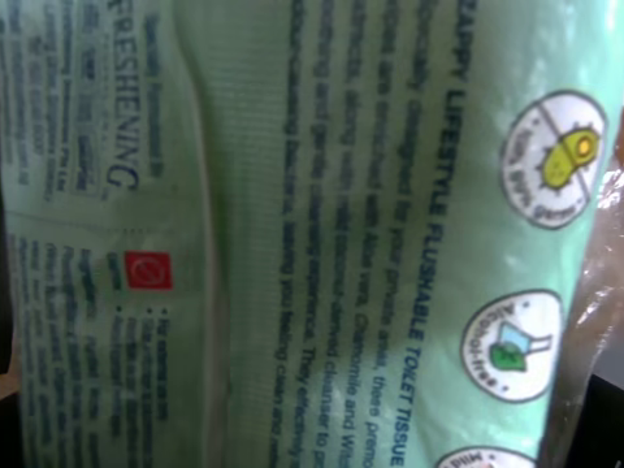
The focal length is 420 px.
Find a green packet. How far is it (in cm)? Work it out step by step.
Position in the image: (303, 168)
Edge pixels: (8, 234), (588, 234)
Apparent size = 588 − 8 = 580 px
True size ≈ 6.8 cm
Distance = focal length × true size ÷ apparent size = 420 × 6.8 ÷ 580 = 4.9 cm
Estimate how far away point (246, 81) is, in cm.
4.4
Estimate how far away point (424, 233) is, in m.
0.04
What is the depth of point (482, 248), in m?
0.04
